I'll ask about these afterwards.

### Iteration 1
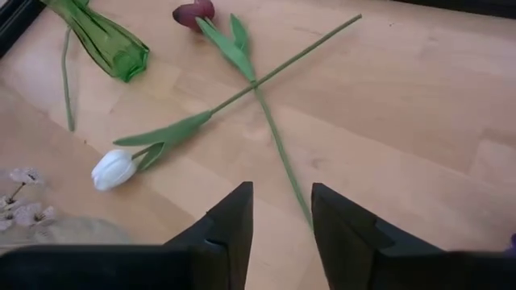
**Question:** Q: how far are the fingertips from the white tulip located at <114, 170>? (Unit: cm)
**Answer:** 22.3 cm.

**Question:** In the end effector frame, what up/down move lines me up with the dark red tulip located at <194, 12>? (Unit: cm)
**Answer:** 9.8 cm up.


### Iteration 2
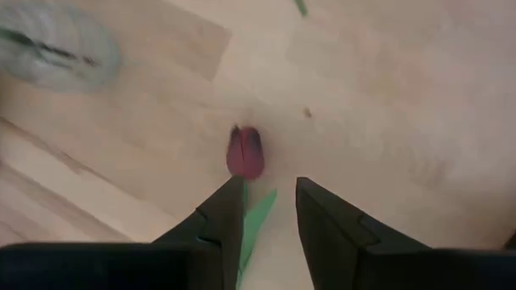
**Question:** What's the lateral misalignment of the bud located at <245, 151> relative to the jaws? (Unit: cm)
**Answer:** 1.1 cm left.

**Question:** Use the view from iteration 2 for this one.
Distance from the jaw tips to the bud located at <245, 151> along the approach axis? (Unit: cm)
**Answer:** 11.1 cm.

